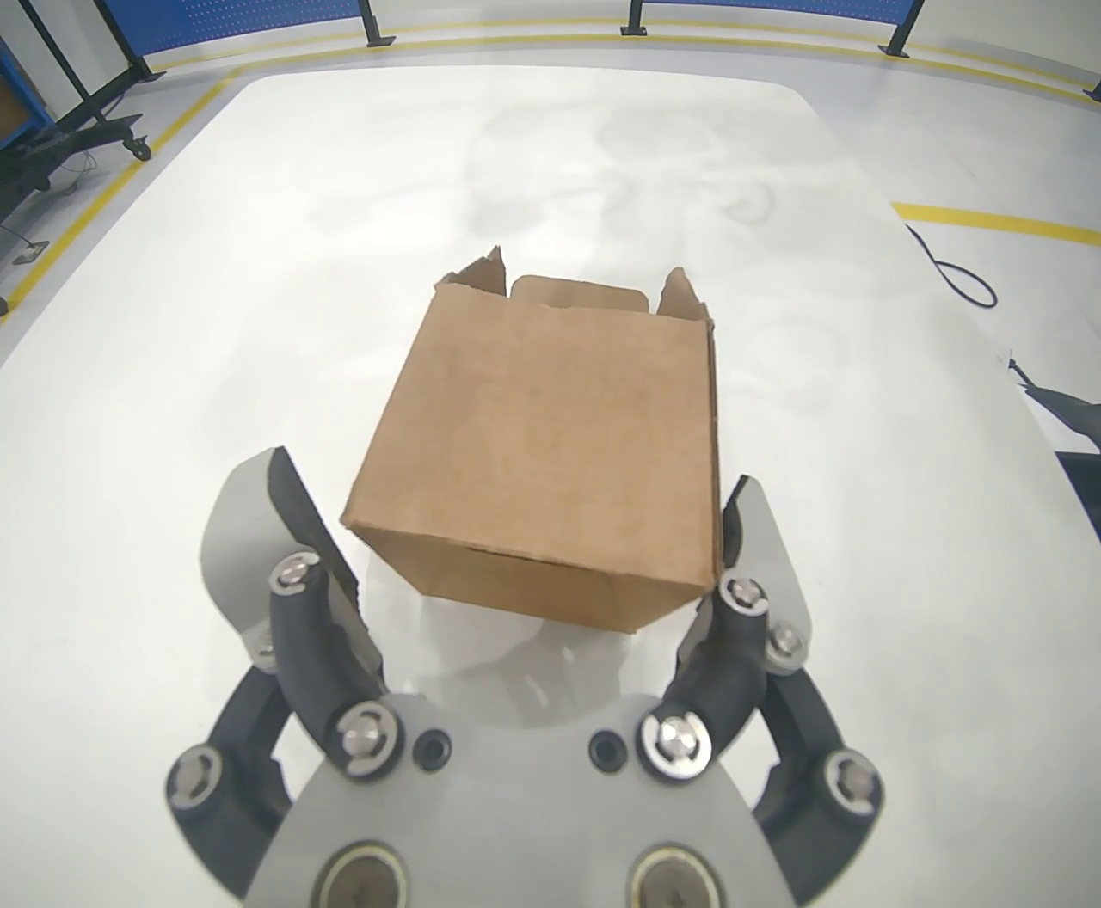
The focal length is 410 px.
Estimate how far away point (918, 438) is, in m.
0.197
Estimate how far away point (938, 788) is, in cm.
12.7
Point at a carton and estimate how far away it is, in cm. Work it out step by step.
Pixel: (552, 447)
Opposite edges: (379, 420), (718, 459)
Size in the image = √((718 − 379)² + (459 − 420)²) = 341 px
True size ≈ 8.5 cm
Depth = focal length × true size / size in the image = 410 × 8.5 / 341 = 10.2 cm
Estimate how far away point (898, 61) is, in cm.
191.4
